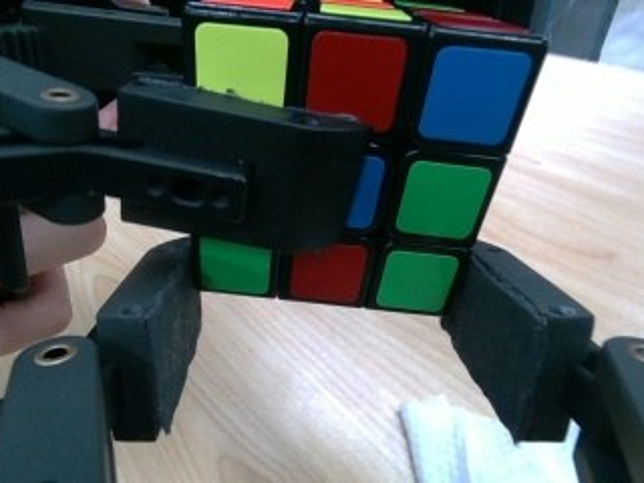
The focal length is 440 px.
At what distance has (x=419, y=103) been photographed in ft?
0.232

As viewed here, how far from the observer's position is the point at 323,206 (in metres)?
0.073

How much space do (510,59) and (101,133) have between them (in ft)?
0.208

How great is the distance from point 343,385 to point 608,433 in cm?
14.8

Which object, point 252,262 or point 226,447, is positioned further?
point 226,447

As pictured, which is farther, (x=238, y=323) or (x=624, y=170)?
(x=624, y=170)

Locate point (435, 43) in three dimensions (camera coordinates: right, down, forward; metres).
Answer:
(0.017, -0.030, 0.066)

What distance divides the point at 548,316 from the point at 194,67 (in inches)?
2.60

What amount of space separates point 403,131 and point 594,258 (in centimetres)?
22.7

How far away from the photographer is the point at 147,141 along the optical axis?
6.7cm

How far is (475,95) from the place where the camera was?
0.071 m

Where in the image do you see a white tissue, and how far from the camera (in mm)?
(465,443), 182 mm

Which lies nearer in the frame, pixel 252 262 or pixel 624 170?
pixel 252 262

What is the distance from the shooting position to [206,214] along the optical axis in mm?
67

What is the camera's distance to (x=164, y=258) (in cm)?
8.3

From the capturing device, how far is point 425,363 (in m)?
0.211

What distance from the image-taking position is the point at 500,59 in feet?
0.224

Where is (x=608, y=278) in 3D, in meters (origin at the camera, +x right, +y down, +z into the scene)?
(0.150, 0.020, 0.242)
